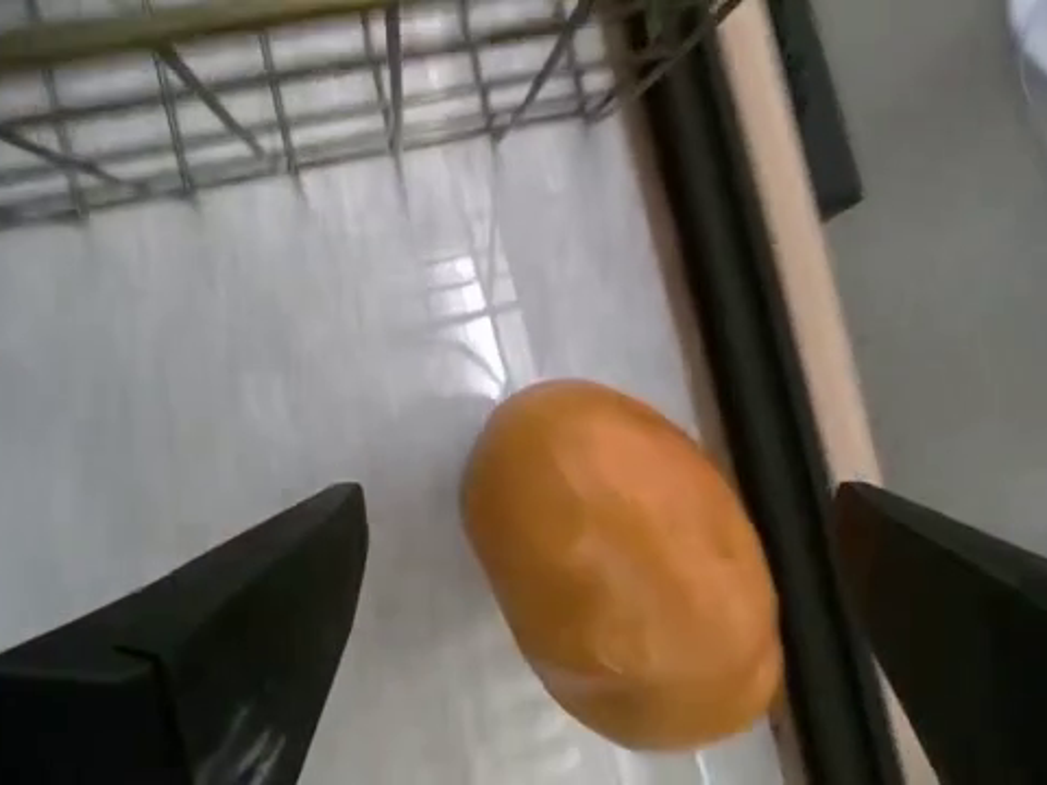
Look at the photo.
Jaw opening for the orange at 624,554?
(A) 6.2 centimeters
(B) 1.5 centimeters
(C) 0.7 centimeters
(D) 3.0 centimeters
A
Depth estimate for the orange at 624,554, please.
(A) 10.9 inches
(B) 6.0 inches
B
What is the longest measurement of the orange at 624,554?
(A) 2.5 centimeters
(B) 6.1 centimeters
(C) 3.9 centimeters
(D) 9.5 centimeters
D
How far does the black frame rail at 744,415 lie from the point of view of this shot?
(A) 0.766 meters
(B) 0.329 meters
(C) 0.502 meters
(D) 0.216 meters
D
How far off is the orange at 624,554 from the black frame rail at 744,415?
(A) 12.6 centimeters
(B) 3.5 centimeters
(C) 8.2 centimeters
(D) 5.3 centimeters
C
